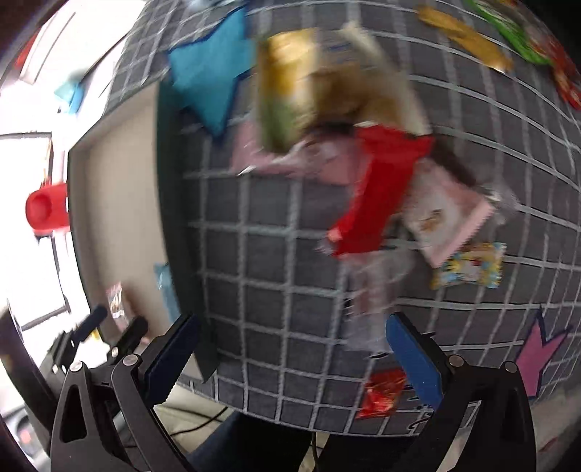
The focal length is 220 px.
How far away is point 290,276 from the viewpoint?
8.21 inches

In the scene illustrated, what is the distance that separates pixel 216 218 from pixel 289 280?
9.4 centimetres

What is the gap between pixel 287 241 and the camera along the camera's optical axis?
0.665ft

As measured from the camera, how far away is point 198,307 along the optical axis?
23.0 centimetres

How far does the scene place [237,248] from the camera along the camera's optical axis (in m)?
0.21

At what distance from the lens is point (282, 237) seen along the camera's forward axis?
0.666 ft

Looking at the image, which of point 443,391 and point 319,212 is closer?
point 443,391

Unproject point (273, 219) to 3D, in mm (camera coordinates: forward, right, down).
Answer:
(202, -15, -23)

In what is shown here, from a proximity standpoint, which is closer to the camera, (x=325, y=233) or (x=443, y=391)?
(x=443, y=391)

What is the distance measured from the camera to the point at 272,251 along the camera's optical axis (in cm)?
20.8

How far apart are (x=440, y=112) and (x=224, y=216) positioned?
0.23m

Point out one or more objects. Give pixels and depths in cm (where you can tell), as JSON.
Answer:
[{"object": "red packet", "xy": [381, 189]}, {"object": "yellow bag", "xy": [291, 87]}, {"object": "pale pink packet", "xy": [447, 218]}, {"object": "checked cloth", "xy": [269, 254], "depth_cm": 20.9}, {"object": "little red sweet", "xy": [381, 394]}]

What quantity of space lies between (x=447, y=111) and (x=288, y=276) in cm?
22.2

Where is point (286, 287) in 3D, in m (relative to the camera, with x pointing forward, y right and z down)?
(0.211, -0.003, 0.041)

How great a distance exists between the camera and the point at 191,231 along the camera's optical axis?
0.22 metres

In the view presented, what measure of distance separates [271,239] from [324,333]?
0.355ft

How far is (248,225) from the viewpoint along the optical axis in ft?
0.68
